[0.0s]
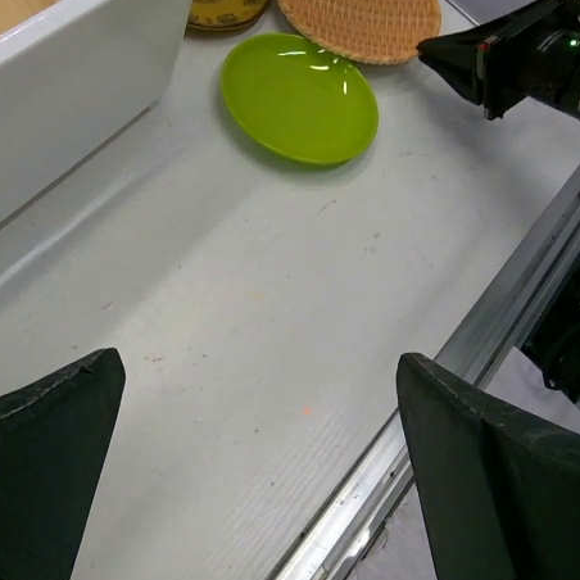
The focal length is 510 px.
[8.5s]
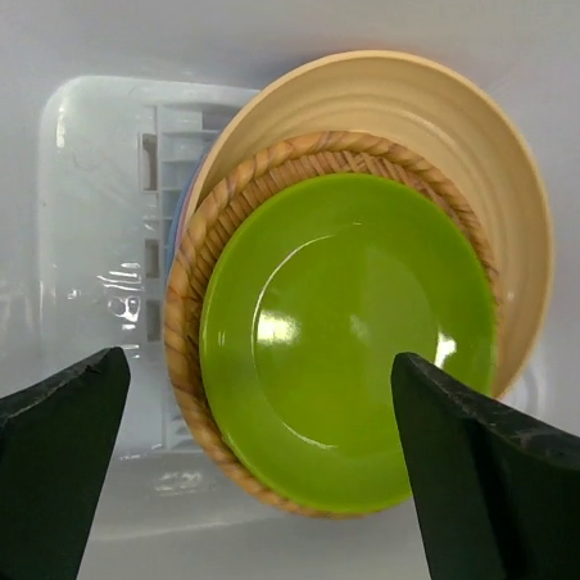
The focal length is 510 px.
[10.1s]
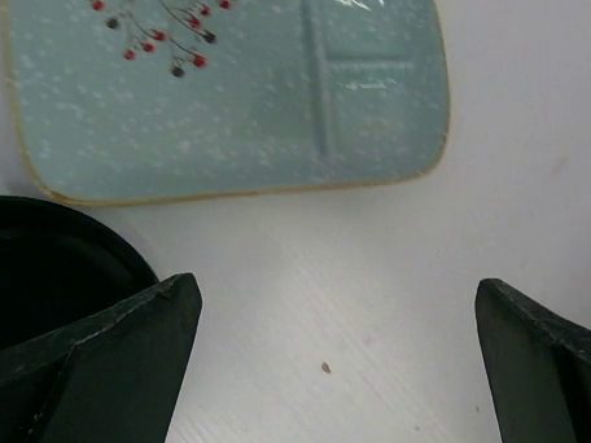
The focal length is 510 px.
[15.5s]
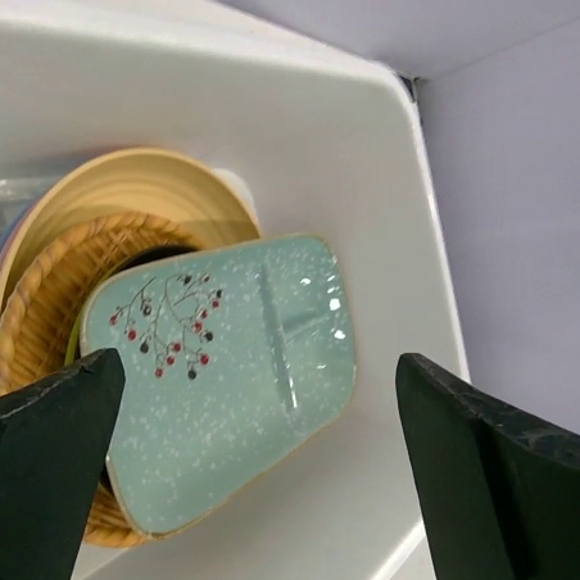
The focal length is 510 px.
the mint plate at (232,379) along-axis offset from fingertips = 3.0 inches
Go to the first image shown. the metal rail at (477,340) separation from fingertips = 13.6 inches
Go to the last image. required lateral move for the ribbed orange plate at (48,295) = left
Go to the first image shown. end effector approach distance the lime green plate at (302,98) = 14.6 inches
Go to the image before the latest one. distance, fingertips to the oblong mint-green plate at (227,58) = 6.9 inches
